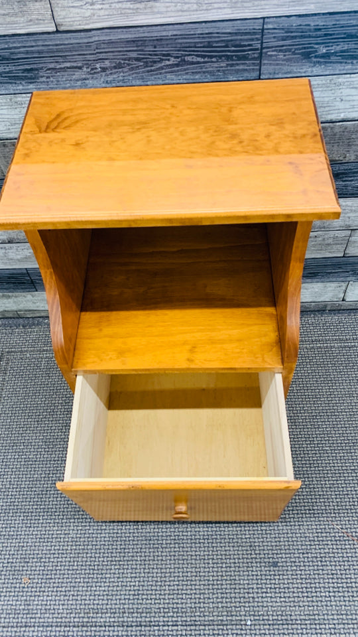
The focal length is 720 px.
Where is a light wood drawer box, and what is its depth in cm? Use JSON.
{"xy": [180, 447], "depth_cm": 136.3}
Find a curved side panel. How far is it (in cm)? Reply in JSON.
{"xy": [288, 285], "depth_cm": 107.4}
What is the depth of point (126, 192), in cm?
95.5
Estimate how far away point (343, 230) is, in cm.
138.4
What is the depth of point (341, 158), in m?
1.24
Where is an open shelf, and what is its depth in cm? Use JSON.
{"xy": [178, 301], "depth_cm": 118.7}
